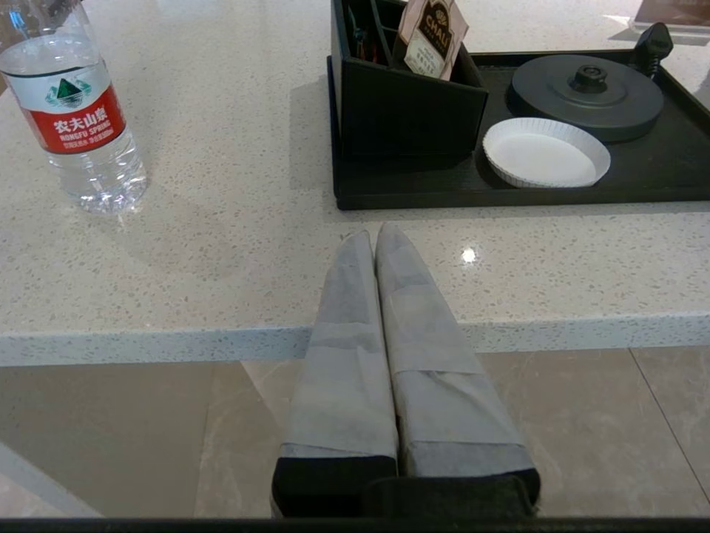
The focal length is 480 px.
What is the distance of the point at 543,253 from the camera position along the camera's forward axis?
35.6cm

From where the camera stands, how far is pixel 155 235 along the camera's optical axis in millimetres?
354

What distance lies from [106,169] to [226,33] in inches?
13.86

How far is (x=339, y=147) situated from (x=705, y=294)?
0.293 metres

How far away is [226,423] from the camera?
1190 mm

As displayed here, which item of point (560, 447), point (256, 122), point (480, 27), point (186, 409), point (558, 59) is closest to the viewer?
point (256, 122)

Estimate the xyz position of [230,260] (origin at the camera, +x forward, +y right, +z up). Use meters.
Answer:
(0.341, -0.090, 0.005)

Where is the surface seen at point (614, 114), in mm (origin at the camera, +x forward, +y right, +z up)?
(452, 240, 141)

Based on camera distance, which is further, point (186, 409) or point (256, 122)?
point (186, 409)

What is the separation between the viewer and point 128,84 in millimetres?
507

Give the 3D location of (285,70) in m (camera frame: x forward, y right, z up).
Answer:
(0.534, -0.079, 0.221)

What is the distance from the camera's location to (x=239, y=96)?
0.494 m

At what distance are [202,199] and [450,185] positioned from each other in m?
0.203

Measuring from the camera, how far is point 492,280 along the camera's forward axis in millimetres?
336

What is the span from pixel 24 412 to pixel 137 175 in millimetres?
285

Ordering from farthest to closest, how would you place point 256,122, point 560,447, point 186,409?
point 560,447 → point 186,409 → point 256,122

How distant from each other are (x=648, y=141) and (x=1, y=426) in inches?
25.80

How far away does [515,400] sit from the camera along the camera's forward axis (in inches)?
47.83

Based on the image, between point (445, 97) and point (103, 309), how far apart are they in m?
0.298

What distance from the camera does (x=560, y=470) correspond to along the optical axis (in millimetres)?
1111

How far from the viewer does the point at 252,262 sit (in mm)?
339

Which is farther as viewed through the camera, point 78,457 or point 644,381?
point 644,381

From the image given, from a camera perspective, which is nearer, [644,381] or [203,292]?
[203,292]
